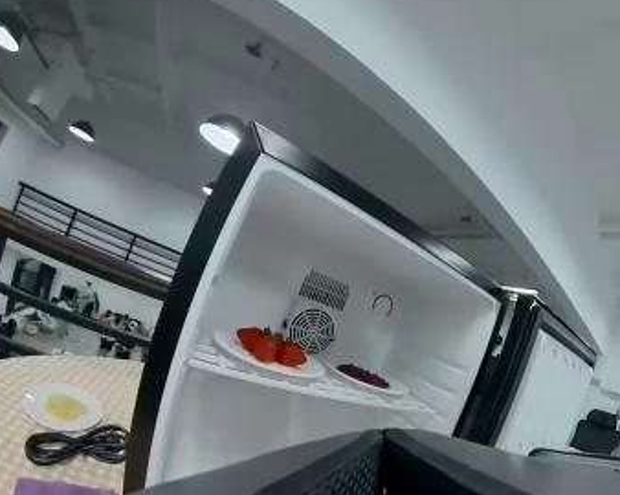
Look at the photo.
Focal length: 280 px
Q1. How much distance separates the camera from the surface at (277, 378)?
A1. 27.4 cm

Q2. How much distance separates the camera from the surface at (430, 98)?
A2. 124.1 cm

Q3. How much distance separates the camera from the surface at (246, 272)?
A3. 40.7 cm

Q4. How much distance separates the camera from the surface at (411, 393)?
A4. 38.3 cm

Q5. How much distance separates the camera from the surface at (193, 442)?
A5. 37.1 cm

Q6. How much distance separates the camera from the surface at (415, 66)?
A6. 121.1 cm

